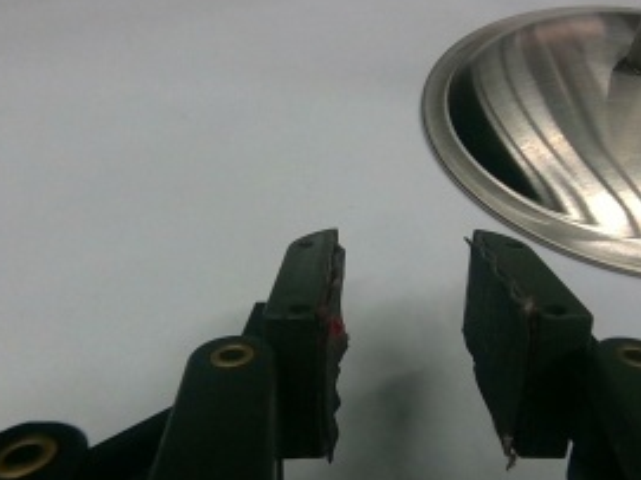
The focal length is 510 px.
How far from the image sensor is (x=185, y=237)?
0.153 m

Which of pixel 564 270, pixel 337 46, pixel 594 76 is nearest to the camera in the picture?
pixel 564 270

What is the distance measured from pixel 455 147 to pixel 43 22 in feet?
0.681

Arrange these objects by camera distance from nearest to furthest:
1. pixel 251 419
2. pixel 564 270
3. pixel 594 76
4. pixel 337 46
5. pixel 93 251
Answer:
pixel 251 419, pixel 564 270, pixel 93 251, pixel 594 76, pixel 337 46

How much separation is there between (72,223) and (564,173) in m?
0.150

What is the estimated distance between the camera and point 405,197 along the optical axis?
15.5cm

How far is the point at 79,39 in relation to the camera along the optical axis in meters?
0.238

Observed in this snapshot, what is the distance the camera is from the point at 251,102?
0.195 meters

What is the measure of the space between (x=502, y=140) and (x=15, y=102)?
0.605 feet

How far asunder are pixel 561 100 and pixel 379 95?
6.4 cm

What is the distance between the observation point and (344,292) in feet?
0.441

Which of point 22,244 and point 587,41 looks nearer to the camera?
point 22,244

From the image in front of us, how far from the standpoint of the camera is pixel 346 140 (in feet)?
0.575

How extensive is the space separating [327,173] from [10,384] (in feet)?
0.338

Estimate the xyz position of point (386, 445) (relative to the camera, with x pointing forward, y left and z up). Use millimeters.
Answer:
(107, -14, -44)

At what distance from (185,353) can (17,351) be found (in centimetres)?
4.4

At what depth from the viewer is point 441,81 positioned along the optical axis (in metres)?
0.188

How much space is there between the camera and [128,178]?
0.173 metres

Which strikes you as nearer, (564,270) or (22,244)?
(564,270)

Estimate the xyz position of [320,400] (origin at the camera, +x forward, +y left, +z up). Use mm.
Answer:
(74, 0, -23)

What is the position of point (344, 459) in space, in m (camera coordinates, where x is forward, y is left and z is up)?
(0.107, -0.005, -0.047)

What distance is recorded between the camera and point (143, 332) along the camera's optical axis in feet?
0.437
